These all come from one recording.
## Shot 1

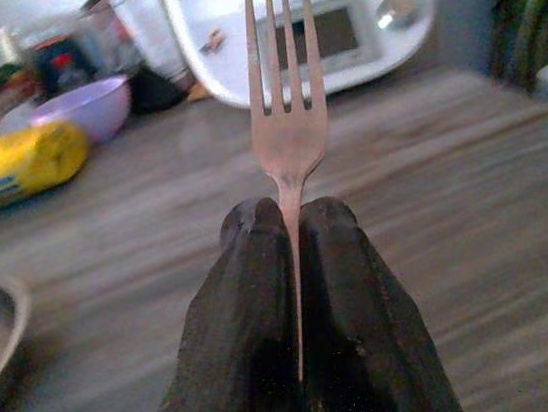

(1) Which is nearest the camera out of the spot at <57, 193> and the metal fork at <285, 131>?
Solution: metal fork at <285, 131>
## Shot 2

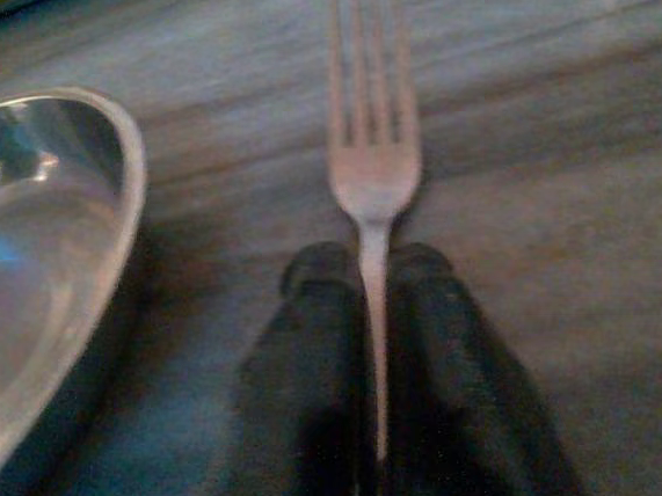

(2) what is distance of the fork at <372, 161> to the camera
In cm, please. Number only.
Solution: 12.3
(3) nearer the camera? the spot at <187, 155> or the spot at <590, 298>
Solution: spot at <590, 298>
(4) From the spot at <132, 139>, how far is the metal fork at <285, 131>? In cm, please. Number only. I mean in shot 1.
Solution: 45.2
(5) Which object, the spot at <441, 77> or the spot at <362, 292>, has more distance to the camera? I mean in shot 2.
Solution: spot at <441, 77>
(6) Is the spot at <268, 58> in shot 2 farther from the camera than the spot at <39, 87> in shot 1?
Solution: No.
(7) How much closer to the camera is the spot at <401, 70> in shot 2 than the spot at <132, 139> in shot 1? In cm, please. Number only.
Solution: 38.7
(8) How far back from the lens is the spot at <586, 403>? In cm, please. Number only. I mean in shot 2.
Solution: 7.6
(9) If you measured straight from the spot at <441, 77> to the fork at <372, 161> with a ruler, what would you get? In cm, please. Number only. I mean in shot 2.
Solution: 3.2
